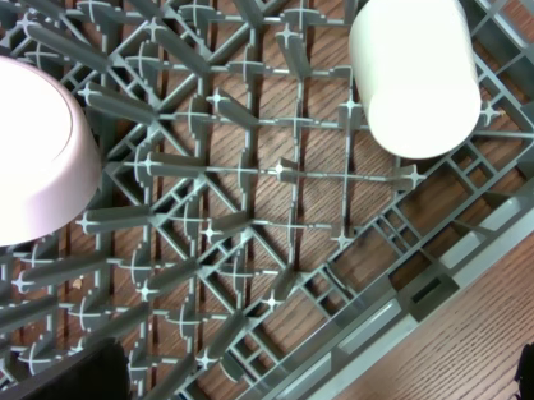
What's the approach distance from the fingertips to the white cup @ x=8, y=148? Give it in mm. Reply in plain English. 150mm ahead.
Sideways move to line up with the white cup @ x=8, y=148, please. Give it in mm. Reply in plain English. Approximately 177mm to the left.
